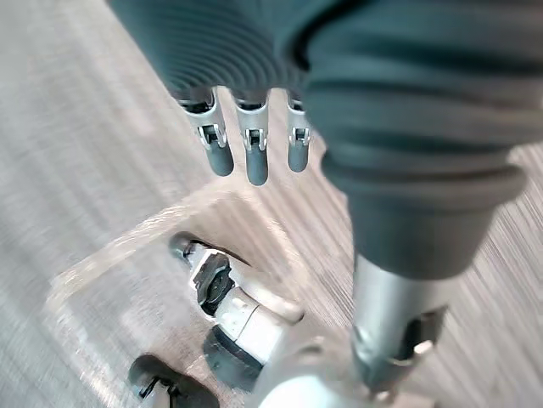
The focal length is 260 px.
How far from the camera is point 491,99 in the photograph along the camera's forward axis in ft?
0.16

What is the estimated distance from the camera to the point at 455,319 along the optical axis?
67.8 cm

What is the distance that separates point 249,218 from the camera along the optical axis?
1.849 ft

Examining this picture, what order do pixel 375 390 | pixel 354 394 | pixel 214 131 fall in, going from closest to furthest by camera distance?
pixel 375 390 → pixel 214 131 → pixel 354 394

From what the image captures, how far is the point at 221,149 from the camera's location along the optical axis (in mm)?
151

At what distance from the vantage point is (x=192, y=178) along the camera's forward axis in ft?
1.77

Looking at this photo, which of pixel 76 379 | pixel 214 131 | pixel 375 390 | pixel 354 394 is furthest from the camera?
pixel 76 379

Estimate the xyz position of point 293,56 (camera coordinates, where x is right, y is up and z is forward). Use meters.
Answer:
(0.003, 0.037, 0.061)

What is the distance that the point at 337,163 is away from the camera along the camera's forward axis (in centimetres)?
6.2

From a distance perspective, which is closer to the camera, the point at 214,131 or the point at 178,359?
the point at 214,131

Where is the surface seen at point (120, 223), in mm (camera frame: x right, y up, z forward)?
(-308, -25, 500)

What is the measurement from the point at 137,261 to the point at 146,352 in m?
0.17

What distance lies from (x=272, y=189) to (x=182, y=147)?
213 millimetres

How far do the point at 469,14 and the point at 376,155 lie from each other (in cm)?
2.7

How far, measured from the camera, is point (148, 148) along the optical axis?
1.720ft

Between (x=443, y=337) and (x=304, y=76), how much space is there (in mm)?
807

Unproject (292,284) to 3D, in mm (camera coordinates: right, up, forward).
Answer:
(30, -163, 571)

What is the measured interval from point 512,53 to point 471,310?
874mm

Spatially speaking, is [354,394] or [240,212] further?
[240,212]

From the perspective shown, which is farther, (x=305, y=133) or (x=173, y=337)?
(x=173, y=337)

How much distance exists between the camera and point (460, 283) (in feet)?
2.29

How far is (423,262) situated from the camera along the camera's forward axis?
6.2 cm

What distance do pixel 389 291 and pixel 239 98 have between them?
10.5 cm
